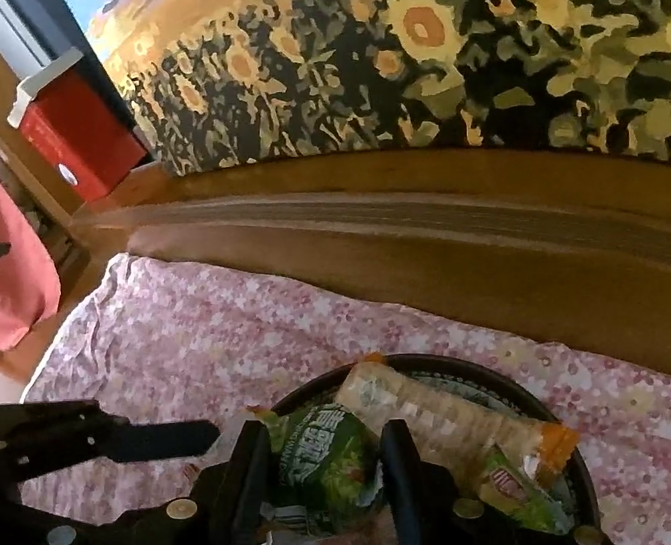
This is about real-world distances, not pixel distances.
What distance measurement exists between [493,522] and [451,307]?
0.12m

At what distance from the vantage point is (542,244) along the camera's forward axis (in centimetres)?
12.8

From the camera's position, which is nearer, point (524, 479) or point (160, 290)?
point (524, 479)

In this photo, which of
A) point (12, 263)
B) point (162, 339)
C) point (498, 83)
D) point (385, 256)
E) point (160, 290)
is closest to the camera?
point (498, 83)

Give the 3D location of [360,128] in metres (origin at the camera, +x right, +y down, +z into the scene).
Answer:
(0.012, -0.072, 0.194)

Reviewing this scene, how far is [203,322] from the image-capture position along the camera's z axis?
0.951 ft

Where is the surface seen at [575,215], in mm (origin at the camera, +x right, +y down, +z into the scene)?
(81, -22, 120)

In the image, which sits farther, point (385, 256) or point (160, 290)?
point (160, 290)

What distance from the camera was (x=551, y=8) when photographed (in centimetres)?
10.2

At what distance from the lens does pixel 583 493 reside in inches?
4.30

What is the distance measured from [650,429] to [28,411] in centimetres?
27.3

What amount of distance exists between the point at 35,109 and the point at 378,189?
521 millimetres

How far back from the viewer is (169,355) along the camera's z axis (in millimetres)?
298

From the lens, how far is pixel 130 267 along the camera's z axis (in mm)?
425

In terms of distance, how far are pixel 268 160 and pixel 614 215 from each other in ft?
0.67

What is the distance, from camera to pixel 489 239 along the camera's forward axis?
14.1cm

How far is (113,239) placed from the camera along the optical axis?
46.2 centimetres

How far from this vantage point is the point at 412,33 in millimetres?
142

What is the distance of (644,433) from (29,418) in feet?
0.87

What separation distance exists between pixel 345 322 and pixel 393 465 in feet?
0.41

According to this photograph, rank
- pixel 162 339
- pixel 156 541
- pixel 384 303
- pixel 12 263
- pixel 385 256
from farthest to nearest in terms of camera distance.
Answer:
pixel 12 263, pixel 162 339, pixel 384 303, pixel 385 256, pixel 156 541

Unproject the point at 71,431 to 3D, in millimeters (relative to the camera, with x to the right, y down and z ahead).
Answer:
(-120, 68, 145)

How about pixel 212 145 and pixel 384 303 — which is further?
pixel 212 145
